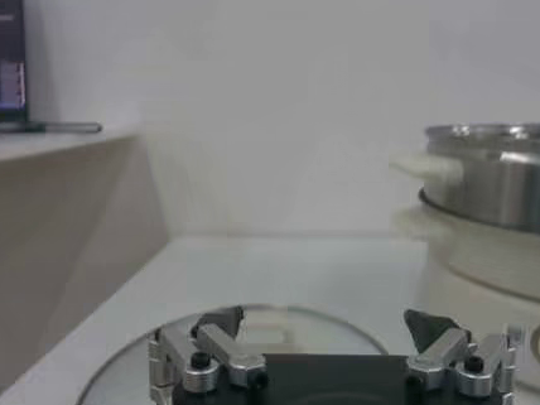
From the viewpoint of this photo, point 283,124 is 73.8 centimeters away.
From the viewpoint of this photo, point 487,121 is 67.7 centimeters away.
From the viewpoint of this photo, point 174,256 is 72.0 centimeters away.
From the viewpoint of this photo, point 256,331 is 48.6 centimeters away.
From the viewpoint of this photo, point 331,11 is 68.4 centimeters away.
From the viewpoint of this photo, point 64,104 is 79.6 centimeters away.
